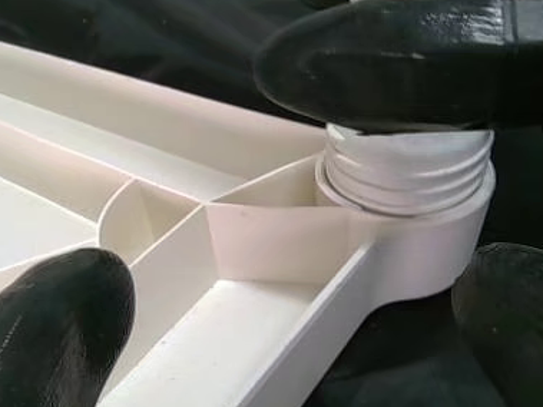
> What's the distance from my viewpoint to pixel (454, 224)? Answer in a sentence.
Seen from the camera, pixel (454, 224) lies at a depth of 18.5 centimeters.
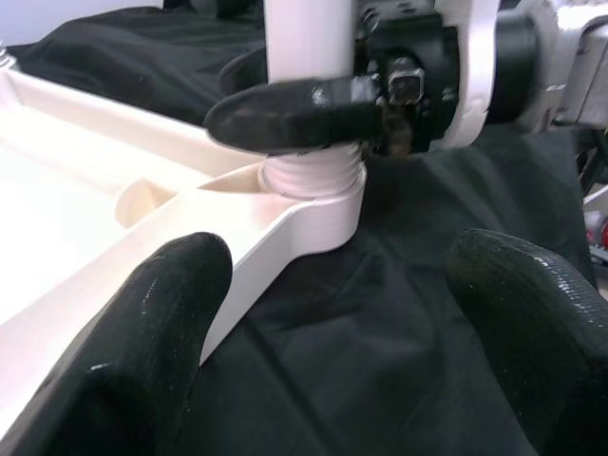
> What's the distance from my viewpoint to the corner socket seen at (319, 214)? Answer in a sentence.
Seen from the camera, the corner socket seen at (319, 214) lies at a depth of 18.6 centimeters.
